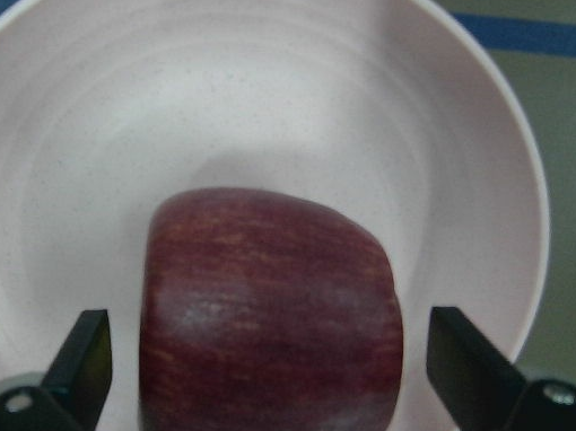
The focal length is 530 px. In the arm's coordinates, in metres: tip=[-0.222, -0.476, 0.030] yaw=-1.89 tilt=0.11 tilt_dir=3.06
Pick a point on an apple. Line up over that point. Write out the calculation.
Apple: pixel (271, 330)
Spot straight below the gripper: (267, 323)
Offset right in the picture ≈ -0.003 m
Offset up in the picture ≈ 0.024 m
Picture right, in the arm's axes = (cos(yaw), sin(yaw)) = (cos(-1.89), sin(-1.89)) = (-0.314, -0.949)
Picture up, in the arm's axes = (-sin(yaw), cos(yaw)) = (0.949, -0.314)
Move = offset right · picture right + offset up · picture up = -0.003 · (-0.314, -0.949) + 0.024 · (0.949, -0.314) = (0.024, -0.005) m
Target = tip + move = (-0.222, -0.476) + (0.024, -0.005) = (-0.198, -0.481) m
Distance to move = √(0.024² + (-0.005)²) = 0.025 m
Lined up to begin with (within 0.02 m)? 0.025 ≥ 0.02, so no
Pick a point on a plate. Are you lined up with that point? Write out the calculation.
Plate: pixel (183, 62)
Spot straight below the gripper: (267, 323)
Offset right in the picture ≈ -0.025 m
Offset up in the picture ≈ 0.075 m
Picture right, in the arm's axes = (cos(yaw), sin(yaw)) = (cos(-1.89), sin(-1.89)) = (-0.314, -0.949)
Picture up, in the arm's axes = (-sin(yaw), cos(yaw)) = (0.949, -0.314)
Move = offset right · picture right + offset up · picture up = -0.025 · (-0.314, -0.949) + 0.075 · (0.949, -0.314) = (0.079, 0.000) m
Target = tip + move = (-0.222, -0.476) + (0.079, 0.000) = (-0.143, -0.476) m
Distance to move = √(0.079² + 0.000²) = 0.079 m
Lined up (within 0.02 m)? 0.079 ≥ 0.02, so no
